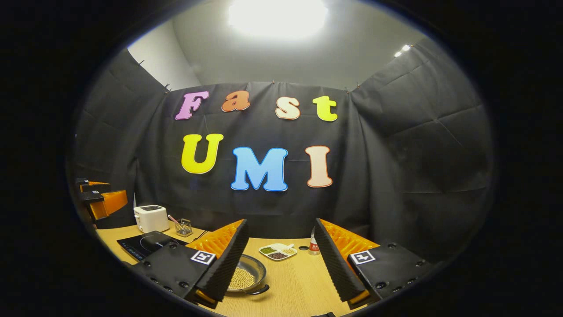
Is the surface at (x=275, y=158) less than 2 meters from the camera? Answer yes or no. yes
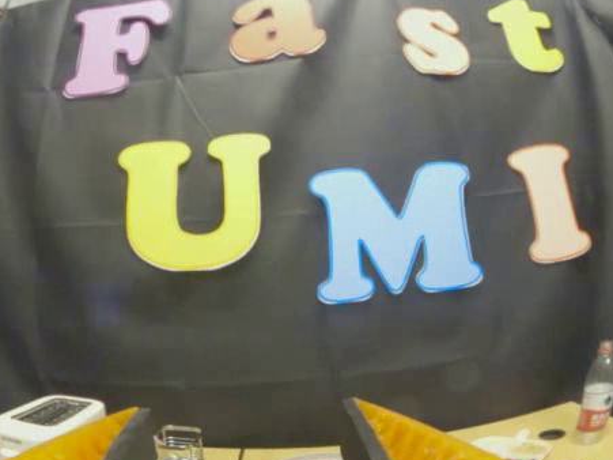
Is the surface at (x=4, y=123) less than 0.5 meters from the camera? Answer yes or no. no
